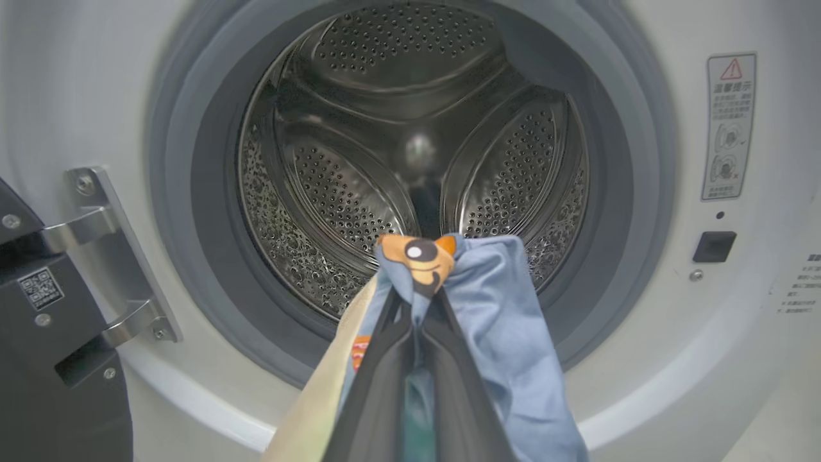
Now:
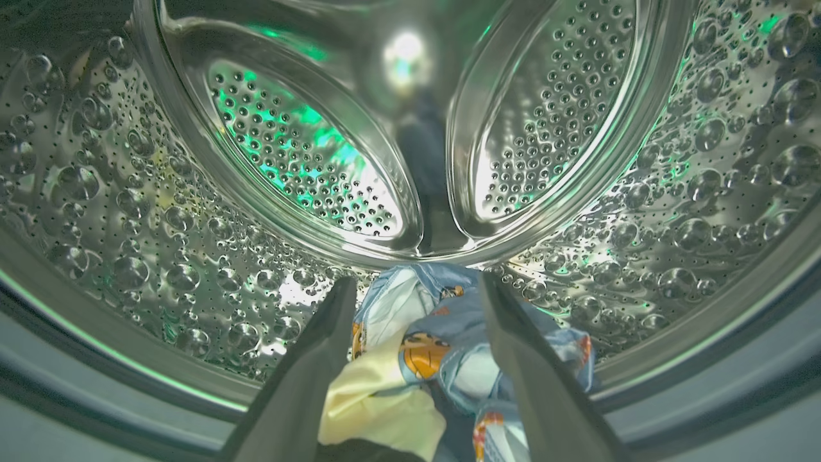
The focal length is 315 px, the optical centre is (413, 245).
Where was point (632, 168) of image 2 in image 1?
[556, 221]
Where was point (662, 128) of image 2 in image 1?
[570, 197]
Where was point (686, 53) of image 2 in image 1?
[580, 164]
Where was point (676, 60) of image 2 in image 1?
[576, 167]
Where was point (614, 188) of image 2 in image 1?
[547, 232]
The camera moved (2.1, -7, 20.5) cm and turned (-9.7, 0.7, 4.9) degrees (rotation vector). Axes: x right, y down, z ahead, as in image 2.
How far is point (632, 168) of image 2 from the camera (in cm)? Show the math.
In image 1: (556, 221)
Lens distortion: small
Without the rotation = (556, 221) rotated by (9.7, -0.7, -4.9) degrees = (551, 154)
Shift in x = 551 - 632 = -81 px
Pixels from centre = 551 - 413 = 138 px
Depth = (focal length * move right - pixels from centre * move ahead) / shift = (315 * 2.1 - 138 * 20.5) / (-81) = (661.5 - 2829) / (-81) = -2167.5 / (-81) = 26.8 cm
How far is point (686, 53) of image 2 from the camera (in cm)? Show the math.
In image 1: (580, 164)
Lens distortion: too large to triangulate
Depth by eye: about 22.0 cm
